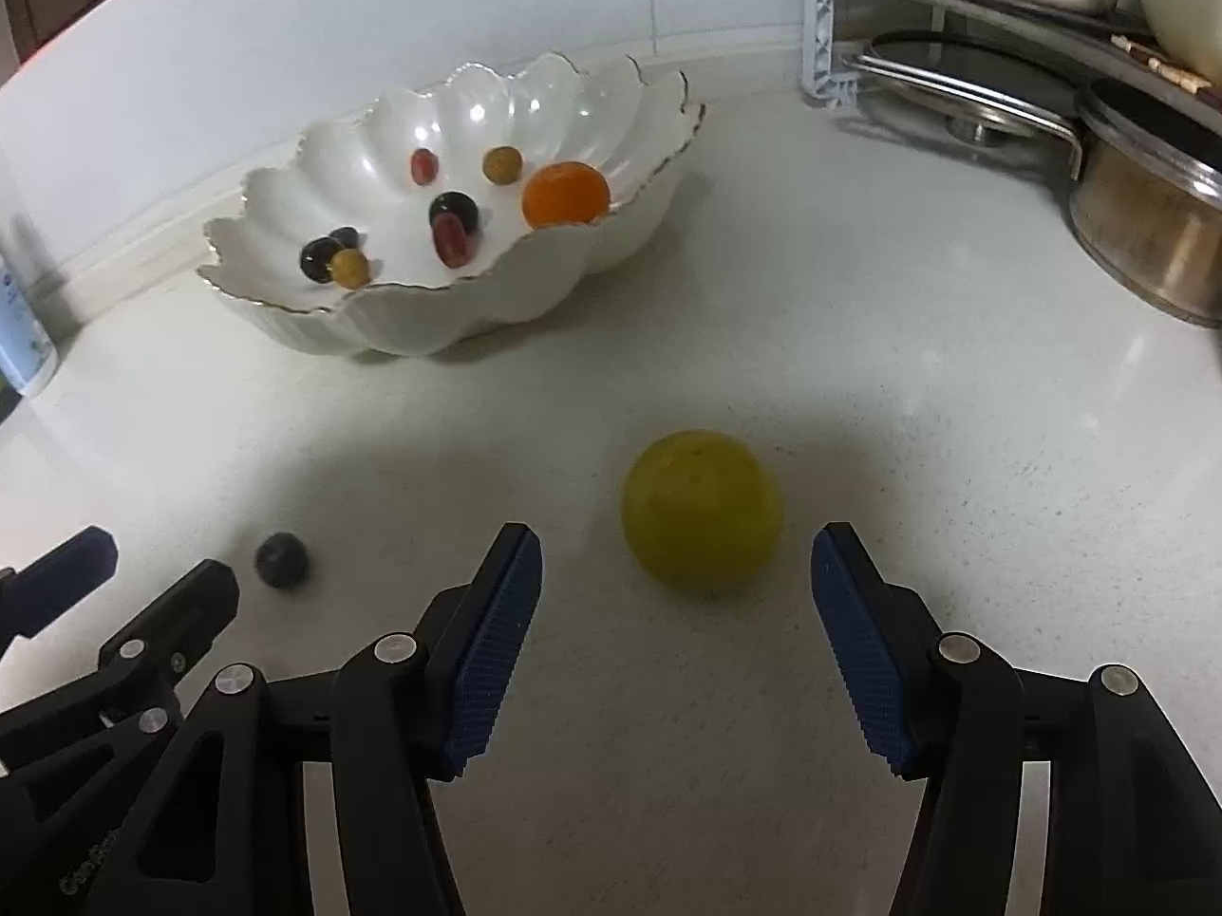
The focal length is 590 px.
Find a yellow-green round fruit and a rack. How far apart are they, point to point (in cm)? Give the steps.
Yellow-green round fruit: at (702, 510), depth ~ 15.1 cm
Rack: at (1040, 20), depth ~ 23.7 cm
Difference in the image plane ~ 30.6 cm
Depth difference = 23.7 - 15.1 = 8.6 cm
Distance = sqrt(difference in the image plane**2 + depth difference**2) = sqrt(30.6**2 + 8.6**2) = 31.8 cm
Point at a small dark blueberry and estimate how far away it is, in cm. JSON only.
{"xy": [281, 560], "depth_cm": 17.0}
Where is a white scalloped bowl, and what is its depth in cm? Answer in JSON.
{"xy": [517, 304], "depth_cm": 22.0}
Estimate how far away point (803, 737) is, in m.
0.139
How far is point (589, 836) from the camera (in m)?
0.121
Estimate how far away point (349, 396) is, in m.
0.243
